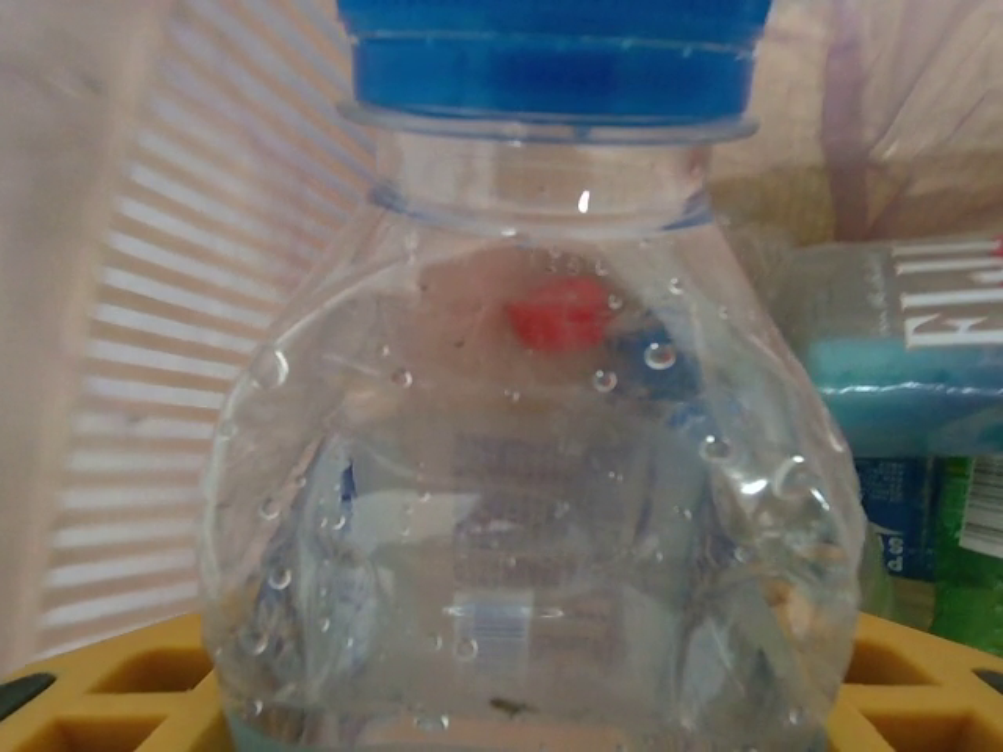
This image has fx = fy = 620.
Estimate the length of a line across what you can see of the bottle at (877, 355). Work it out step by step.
True size ≈ 6.2 cm
Edges: (874, 243), (881, 456)
Size in pixels = √((881 − 874)² + (456 − 243)²) = 213 px
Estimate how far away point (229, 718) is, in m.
0.06
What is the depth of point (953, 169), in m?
0.19
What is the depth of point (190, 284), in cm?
10.1
